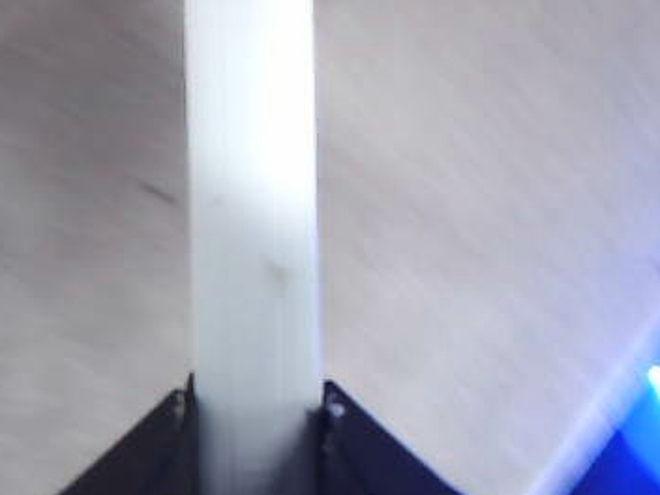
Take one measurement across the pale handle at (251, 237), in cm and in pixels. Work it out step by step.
Real size: about 1.7 cm
Endpoints: (192, 239), (318, 236)
Apparent size = sqrt((318 - 192)^2 + (239 - 236)^2) = 126 px
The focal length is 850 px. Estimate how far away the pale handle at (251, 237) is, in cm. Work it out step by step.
Depth = focal length * real size / apparent size = 850 * 1.7 / 126 = 11.5 cm
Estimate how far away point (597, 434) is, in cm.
25.2
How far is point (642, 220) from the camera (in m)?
0.25
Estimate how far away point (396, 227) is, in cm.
26.4
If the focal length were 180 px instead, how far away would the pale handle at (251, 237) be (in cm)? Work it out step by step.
Depth = focal length * real size / apparent size = 180 * 1.7 / 126 = 2.4 cm
